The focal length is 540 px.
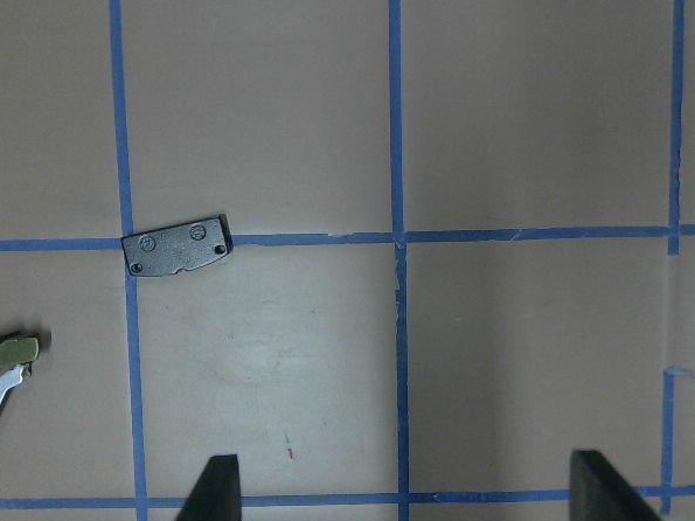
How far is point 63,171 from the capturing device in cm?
48.2

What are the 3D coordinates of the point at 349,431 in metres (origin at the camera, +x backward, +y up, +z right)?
(-0.491, -0.156, 0.002)

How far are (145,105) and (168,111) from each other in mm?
21

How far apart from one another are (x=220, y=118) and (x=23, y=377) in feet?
0.947

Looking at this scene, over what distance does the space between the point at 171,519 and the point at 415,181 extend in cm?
38.1

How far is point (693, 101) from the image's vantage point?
0.466 m

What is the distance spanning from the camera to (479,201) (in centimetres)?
47.5

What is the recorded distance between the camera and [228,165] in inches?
18.83

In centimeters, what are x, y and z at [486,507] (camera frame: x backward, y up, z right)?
(-49.2, -22.8, 12.8)

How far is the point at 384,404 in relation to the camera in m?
0.489

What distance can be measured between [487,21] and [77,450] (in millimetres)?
529

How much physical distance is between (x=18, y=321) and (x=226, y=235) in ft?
0.671

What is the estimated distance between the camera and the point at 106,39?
18.66 inches

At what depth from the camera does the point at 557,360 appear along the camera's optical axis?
18.99 inches

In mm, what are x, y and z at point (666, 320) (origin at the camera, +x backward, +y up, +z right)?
(-478, -54, 286)

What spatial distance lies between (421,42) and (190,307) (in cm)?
30.7

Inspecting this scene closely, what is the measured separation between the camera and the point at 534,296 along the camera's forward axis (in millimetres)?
479

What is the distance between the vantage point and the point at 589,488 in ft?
0.428
